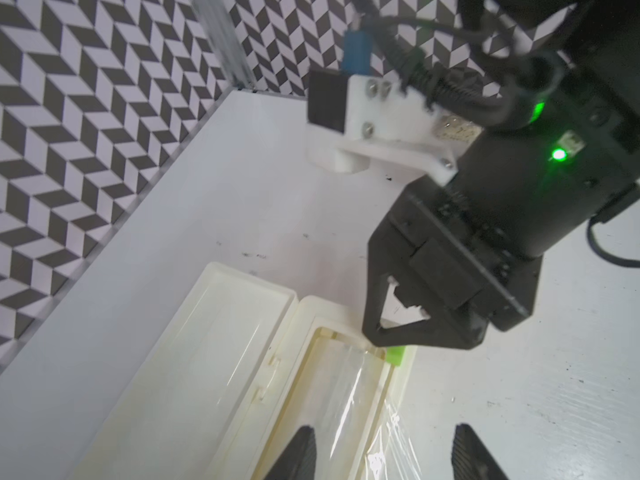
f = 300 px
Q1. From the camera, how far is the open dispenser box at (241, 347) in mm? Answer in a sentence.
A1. The distance between the camera and the open dispenser box at (241, 347) comes out to 285 millimeters.

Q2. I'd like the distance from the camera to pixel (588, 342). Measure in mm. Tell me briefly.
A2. Looking through the camera, pixel (588, 342) is about 233 millimeters away.

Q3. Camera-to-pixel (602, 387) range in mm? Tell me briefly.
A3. Pixel (602, 387) sits 215 millimeters from the camera.

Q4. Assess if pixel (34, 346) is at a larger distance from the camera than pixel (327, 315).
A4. yep

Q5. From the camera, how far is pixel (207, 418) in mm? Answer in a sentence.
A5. From where the picture was taken, pixel (207, 418) is about 258 millimeters away.

